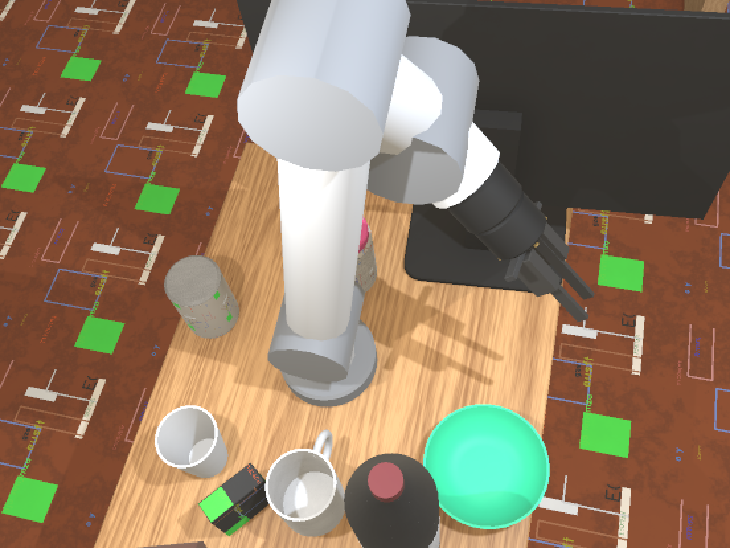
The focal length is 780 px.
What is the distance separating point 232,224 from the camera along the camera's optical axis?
116.4 cm

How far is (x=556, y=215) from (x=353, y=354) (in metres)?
0.358

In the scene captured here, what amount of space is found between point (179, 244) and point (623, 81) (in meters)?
1.306

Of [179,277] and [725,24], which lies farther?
[179,277]

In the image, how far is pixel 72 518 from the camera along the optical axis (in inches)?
62.92

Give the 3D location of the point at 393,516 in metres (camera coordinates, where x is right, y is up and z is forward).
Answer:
(0.025, -0.211, 0.681)

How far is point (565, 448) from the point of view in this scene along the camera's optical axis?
1.575 meters

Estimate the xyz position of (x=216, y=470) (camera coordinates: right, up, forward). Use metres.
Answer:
(-0.185, -0.243, 0.972)

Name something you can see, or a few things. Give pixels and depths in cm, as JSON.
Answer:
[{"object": "cup", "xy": [191, 442], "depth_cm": 99.6}, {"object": "can", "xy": [201, 297], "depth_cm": 98.5}, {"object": "box", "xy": [236, 501], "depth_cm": 88.5}, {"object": "mug", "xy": [307, 489], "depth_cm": 96.6}]

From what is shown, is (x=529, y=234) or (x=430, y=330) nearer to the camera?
(x=529, y=234)

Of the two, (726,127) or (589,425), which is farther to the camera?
(589,425)

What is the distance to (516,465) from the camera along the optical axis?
957 mm

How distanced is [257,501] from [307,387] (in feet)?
0.499

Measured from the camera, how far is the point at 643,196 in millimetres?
967

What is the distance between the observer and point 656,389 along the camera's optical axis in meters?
1.614

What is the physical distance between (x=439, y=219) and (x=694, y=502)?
830 mm

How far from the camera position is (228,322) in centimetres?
105.9

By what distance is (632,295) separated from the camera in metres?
1.717
